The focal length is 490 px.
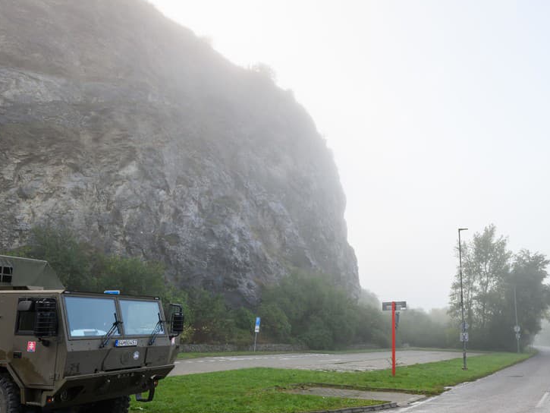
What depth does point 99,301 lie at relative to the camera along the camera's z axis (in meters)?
9.05

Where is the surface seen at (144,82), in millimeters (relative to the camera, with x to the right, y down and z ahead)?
(-13057, -12890, 56215)

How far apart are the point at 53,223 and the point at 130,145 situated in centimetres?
1117

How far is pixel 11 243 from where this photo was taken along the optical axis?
38.1m

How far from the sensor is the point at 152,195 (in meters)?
47.7

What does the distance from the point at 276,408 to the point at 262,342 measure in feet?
109

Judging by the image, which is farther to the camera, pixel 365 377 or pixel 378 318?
pixel 378 318

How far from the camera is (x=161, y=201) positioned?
48129 millimetres

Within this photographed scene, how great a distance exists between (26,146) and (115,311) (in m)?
38.0

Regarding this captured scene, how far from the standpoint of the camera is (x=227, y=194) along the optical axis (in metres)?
55.7

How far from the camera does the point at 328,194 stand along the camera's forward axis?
7802 cm

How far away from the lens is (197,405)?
12.2 m

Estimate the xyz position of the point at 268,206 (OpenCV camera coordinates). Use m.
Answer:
(-0.16, 0.24, 61.76)

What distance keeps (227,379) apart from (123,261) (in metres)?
23.8

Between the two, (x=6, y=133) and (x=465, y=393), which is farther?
(x=6, y=133)

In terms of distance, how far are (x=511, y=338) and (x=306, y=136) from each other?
43.2 meters

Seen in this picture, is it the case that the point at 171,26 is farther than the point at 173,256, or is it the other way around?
the point at 171,26

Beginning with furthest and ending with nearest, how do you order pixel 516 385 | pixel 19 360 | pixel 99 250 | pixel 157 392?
1. pixel 99 250
2. pixel 516 385
3. pixel 157 392
4. pixel 19 360

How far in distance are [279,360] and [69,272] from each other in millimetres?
17206

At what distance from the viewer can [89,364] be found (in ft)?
27.1

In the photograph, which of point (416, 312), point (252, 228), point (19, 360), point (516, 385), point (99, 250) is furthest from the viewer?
point (416, 312)

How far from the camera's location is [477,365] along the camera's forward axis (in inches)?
1076

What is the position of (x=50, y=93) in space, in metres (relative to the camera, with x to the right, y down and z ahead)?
(-18.64, -9.46, 47.13)
